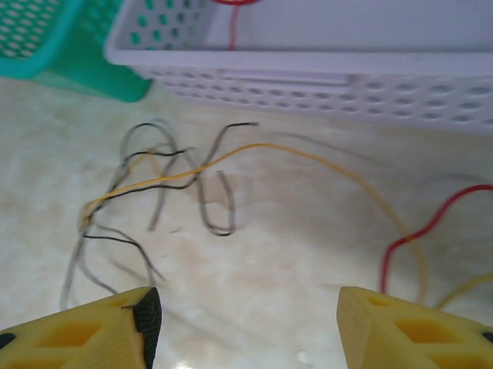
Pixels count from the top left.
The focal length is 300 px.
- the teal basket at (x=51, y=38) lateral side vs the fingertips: left
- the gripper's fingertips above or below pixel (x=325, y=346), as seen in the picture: above
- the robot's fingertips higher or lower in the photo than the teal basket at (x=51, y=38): lower
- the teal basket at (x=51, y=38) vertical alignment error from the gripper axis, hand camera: up by 75 mm
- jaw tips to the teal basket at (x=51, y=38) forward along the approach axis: 138 mm
